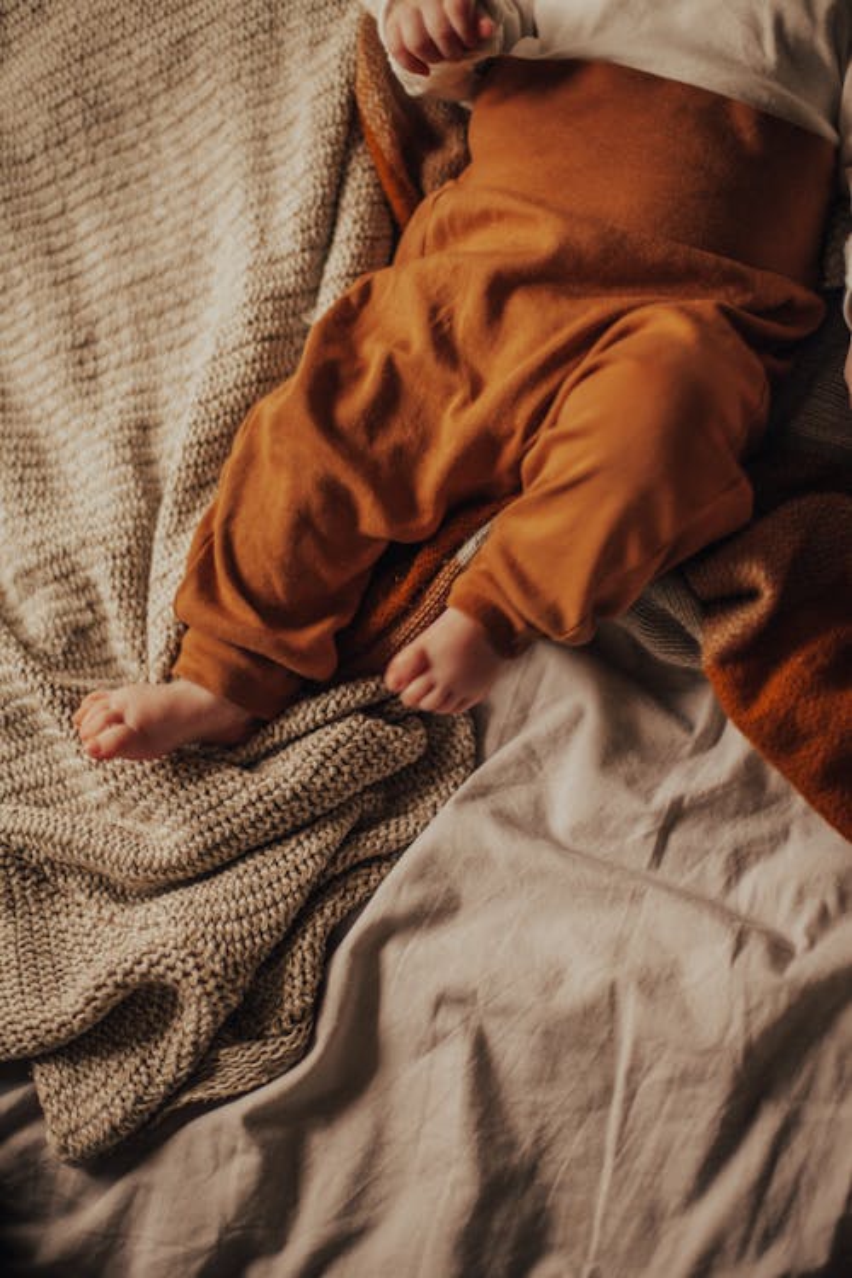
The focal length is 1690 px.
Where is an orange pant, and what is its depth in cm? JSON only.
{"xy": [527, 377], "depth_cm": 76.0}
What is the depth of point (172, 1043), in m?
0.72
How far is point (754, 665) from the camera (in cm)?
74.4
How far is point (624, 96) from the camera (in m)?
0.80
